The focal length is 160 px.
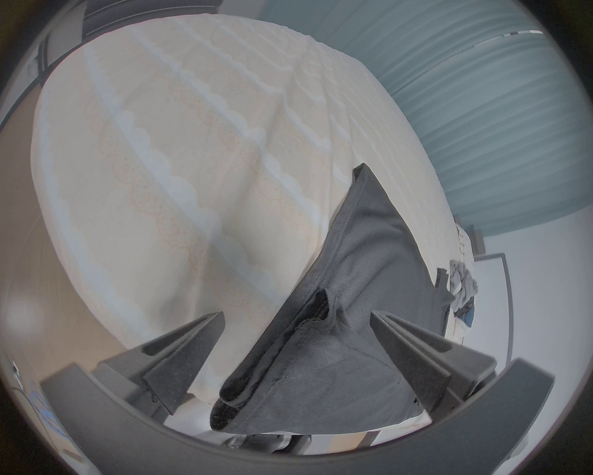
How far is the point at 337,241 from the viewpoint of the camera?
147 millimetres

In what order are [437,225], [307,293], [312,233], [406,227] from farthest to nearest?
[437,225] > [406,227] > [312,233] > [307,293]

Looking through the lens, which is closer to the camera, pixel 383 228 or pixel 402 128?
pixel 383 228

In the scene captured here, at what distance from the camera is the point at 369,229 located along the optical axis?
17.9 cm

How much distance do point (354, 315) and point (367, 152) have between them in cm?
25.1

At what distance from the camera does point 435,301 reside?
0.300 metres

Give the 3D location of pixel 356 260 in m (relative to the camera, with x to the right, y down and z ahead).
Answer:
(0.062, 0.022, 0.157)

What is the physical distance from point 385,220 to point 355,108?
26.6cm

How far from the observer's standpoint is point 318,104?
0.621 ft

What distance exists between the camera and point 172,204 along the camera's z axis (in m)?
0.085

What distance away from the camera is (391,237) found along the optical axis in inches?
8.03

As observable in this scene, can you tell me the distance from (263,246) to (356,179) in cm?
14.8

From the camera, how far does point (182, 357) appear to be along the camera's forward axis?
48 mm

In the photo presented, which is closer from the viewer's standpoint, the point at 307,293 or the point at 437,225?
the point at 307,293

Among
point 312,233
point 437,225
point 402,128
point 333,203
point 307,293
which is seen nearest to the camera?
point 307,293

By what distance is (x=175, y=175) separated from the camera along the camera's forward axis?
0.088m

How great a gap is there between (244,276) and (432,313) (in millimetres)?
419

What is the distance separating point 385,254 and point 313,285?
0.401 ft

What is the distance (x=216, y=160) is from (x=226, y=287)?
0.091 metres

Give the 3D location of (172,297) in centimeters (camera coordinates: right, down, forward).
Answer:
(-7.3, 3.5, 7.7)

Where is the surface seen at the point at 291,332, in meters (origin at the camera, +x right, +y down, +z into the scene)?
(-0.003, 0.072, 0.111)

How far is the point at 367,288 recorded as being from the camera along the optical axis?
0.161 meters

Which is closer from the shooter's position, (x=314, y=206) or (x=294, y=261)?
(x=294, y=261)
